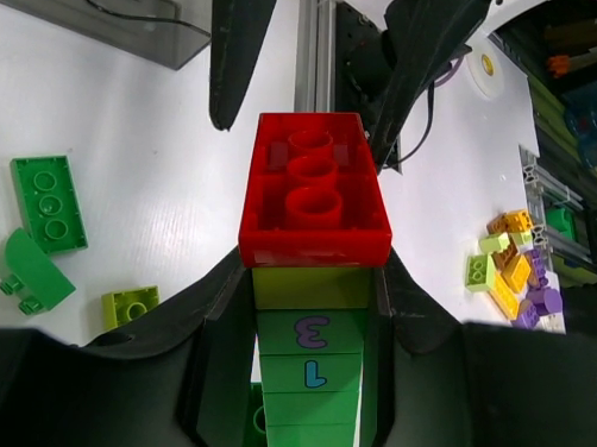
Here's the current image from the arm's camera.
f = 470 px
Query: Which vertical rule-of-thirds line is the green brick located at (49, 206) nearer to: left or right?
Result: left
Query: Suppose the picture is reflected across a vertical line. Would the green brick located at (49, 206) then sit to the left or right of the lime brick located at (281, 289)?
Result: right
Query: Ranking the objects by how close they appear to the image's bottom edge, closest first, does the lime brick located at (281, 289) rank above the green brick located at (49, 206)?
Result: yes
